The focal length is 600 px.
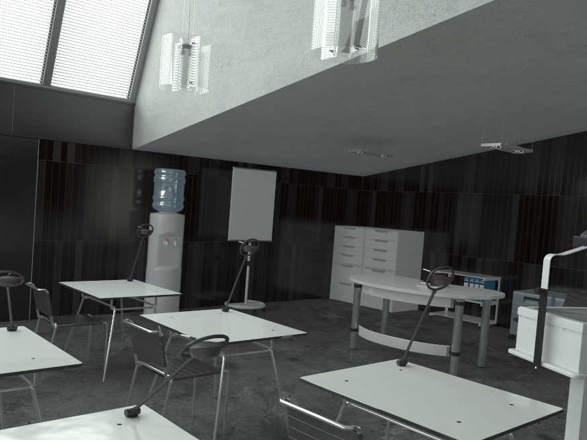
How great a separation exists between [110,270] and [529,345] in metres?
5.14

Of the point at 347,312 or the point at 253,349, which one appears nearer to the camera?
the point at 253,349

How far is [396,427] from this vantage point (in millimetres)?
3981

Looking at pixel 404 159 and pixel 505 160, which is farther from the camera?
pixel 404 159

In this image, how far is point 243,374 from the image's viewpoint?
498 centimetres

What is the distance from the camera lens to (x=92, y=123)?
6875 mm

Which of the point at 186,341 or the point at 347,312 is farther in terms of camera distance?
the point at 347,312

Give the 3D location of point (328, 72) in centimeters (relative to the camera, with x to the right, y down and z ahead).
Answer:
(28, -117, 475)

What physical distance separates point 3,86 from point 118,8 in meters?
1.50

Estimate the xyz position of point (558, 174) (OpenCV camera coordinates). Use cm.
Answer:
(325, -56, 731)

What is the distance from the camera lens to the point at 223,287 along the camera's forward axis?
322 inches

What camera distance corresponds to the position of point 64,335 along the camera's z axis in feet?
19.7

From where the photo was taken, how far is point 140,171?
728 cm

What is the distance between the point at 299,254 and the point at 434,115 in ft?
11.7

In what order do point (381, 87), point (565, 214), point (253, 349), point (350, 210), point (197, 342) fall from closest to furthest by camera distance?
1. point (197, 342)
2. point (381, 87)
3. point (253, 349)
4. point (565, 214)
5. point (350, 210)

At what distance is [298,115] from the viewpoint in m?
5.98

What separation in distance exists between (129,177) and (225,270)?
1860 millimetres

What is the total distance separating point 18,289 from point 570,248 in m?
6.35

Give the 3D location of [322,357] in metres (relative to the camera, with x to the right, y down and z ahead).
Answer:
(0.28, 1.32, 5.72)

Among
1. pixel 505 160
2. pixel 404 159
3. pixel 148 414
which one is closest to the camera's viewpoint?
pixel 148 414

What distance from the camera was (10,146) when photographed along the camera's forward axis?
635 centimetres

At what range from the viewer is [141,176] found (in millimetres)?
7295

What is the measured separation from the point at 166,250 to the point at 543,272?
4.83 meters
